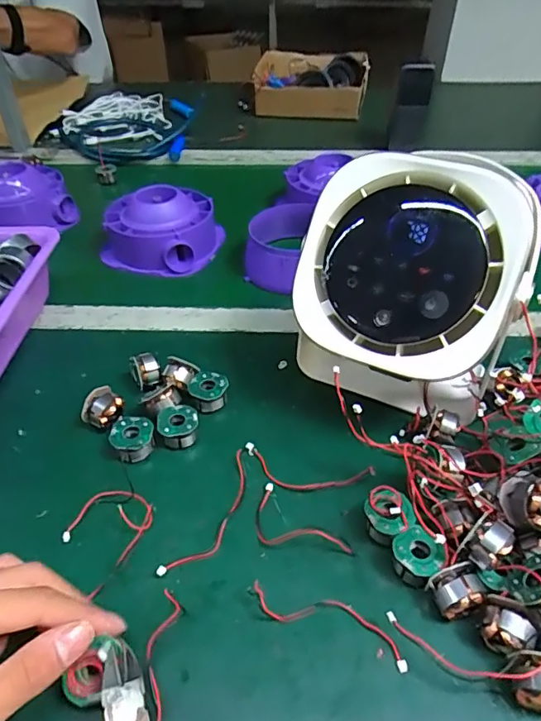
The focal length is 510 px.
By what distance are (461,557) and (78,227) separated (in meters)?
0.61

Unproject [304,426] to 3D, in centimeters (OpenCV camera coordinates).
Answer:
(2.8, 5.4, 41.8)

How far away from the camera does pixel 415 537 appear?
319 mm

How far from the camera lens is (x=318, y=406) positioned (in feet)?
1.42

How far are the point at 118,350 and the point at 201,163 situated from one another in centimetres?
46.1

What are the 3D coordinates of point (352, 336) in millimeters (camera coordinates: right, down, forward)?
(59, -17, 362)

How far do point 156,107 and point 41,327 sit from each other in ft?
1.98

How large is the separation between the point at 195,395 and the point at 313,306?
12.9cm

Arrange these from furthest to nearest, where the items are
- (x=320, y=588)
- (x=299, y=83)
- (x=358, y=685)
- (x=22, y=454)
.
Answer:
(x=299, y=83) > (x=22, y=454) > (x=320, y=588) > (x=358, y=685)

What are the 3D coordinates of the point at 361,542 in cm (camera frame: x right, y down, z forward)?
(6.1, 12.2, 33.9)

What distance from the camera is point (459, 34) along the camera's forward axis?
1.90 m

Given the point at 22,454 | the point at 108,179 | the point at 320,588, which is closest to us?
the point at 320,588

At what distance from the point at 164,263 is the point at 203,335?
0.406 ft

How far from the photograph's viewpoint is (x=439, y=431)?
382 mm

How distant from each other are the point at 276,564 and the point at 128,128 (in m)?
0.79

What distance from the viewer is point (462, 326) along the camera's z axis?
0.33 metres

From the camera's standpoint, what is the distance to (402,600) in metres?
0.31

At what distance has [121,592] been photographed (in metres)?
0.31

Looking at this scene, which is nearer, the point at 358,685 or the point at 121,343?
the point at 358,685

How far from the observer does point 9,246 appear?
1.572 feet

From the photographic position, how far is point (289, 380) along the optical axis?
459 millimetres

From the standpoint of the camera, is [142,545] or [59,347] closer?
[142,545]

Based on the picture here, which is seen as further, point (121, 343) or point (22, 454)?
point (121, 343)
